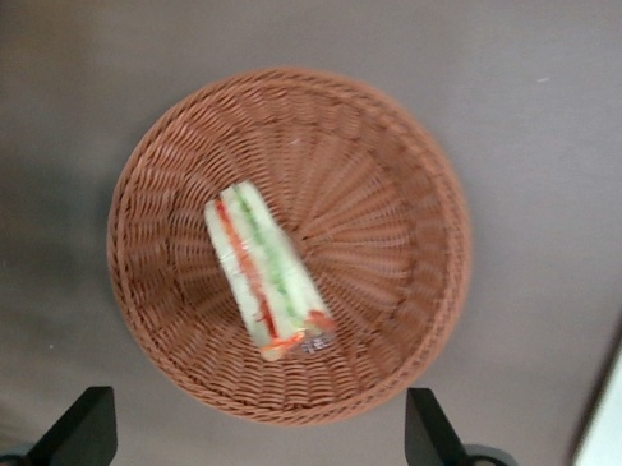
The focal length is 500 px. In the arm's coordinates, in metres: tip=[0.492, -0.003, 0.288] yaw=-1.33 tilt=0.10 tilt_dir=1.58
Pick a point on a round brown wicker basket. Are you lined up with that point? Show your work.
Round brown wicker basket: at (358, 184)
Where the gripper would land: (315, 251)
Gap right in the picture ≈ 0.036 m
Gap up in the picture ≈ 0.058 m
Picture right, in the arm's axes = (cos(yaw), sin(yaw)) = (cos(-1.33), sin(-1.33)) = (0.238, -0.971)
Picture up, in the arm's axes = (-sin(yaw), cos(yaw)) = (0.971, 0.238)
Move = gap right × picture right + gap up × picture up = 0.036 × (0.238, -0.971) + 0.058 × (0.971, 0.238) = (0.065, -0.021) m
Target = tip + move = (0.492, -0.003) + (0.065, -0.021) = (0.557, -0.024) m
Distance to move = √(0.065² + (-0.021)²) = 0.068 m
Lined up (within 0.02 m)? 0.068 ≥ 0.02, so no
